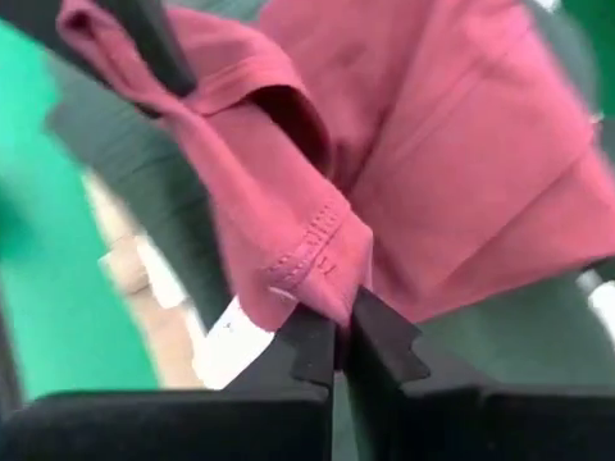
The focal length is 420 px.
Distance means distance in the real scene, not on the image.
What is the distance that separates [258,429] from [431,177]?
0.127 metres

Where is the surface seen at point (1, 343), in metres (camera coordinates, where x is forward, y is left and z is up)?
(0.298, 0.225, -0.084)

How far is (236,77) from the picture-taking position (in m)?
0.099

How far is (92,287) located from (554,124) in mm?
301

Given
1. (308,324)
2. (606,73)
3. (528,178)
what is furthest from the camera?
(606,73)

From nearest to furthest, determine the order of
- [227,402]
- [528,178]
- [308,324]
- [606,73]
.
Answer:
[227,402] < [308,324] < [528,178] < [606,73]

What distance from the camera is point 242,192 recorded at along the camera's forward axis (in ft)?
0.289

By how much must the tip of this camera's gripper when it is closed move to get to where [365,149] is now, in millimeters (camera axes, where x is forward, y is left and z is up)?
(43, -13, 48)

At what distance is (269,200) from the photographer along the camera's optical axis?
0.307ft

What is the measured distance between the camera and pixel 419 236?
0.499 feet

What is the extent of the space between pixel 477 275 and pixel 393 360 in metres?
0.105

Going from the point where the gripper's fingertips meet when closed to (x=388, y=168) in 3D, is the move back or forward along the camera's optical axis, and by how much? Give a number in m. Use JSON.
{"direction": "forward", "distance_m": 0.042}

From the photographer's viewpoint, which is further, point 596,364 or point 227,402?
point 596,364

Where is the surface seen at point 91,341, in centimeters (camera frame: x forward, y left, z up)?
(29.5, 15.6, -8.0)

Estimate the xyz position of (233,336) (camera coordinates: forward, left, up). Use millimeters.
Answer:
(161, 29, -41)

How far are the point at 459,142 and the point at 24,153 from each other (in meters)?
0.337

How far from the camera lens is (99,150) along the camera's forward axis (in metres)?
0.183

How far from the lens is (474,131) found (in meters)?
0.143

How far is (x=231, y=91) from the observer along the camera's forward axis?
98 mm

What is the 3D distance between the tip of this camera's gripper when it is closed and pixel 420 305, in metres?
0.064

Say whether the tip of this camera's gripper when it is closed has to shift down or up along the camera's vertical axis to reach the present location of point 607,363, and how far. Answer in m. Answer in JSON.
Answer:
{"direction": "down", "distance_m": 0.038}

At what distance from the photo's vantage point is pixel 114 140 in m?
0.182

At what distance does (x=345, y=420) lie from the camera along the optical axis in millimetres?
168

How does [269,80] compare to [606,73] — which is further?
[606,73]

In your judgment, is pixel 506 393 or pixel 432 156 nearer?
pixel 506 393

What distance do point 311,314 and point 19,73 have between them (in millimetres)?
389
